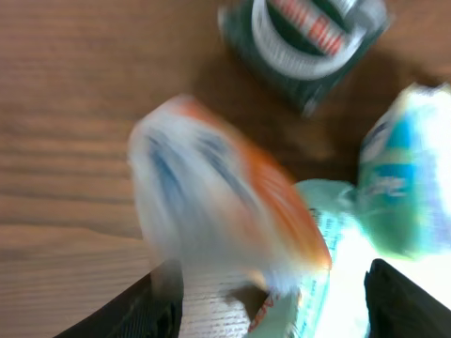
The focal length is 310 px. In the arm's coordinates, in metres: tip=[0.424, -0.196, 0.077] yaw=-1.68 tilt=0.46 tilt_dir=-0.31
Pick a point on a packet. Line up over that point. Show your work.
Packet: at (302, 40)
Going straight down, the gripper lands at: (256, 228)
Offset right in the image ≈ 0.020 m
Offset up in the image ≈ 0.096 m
Image right, in the arm's axes = (cos(yaw), sin(yaw)) = (cos(-1.68), sin(-1.68)) = (-0.109, -0.994)
Image up, in the arm's axes = (-sin(yaw), cos(yaw)) = (0.994, -0.109)
Move = offset right × image right + offset up × image up = 0.020 × (-0.109, -0.994) + 0.096 × (0.994, -0.109) = (0.093, -0.030) m
New position = tip + move = (0.424, -0.196) + (0.093, -0.030) = (0.517, -0.226) m
Length of the move = √(0.093² + (-0.030)²) = 0.098 m
Lined up already (within 0.02 m)? 0.098 ≥ 0.02, so no
